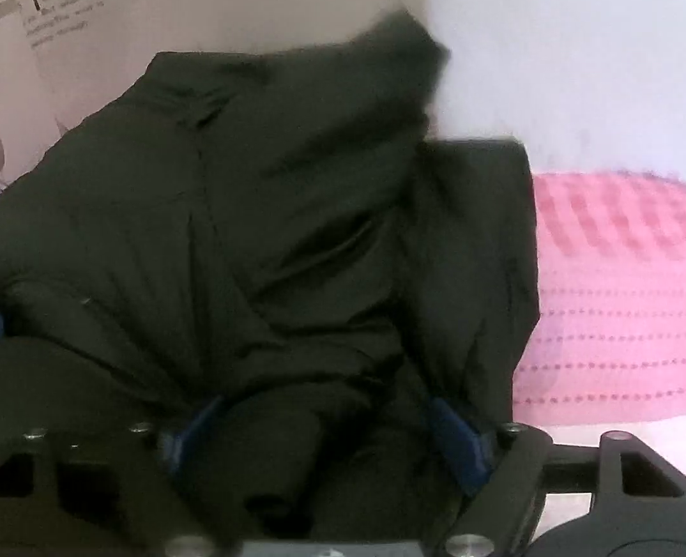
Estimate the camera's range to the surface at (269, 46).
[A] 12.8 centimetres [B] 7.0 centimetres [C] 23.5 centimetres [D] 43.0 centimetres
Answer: [D]
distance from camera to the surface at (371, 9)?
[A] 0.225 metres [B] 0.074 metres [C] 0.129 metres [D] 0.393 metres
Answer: [D]
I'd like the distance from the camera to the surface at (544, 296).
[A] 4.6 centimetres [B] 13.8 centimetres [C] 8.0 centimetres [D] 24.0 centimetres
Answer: [D]
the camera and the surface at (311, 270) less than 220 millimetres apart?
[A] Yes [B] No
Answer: [A]
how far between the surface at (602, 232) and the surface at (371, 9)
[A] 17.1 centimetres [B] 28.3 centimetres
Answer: [B]
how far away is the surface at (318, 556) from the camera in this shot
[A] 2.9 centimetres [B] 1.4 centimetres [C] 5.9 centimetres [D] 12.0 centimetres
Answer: [C]
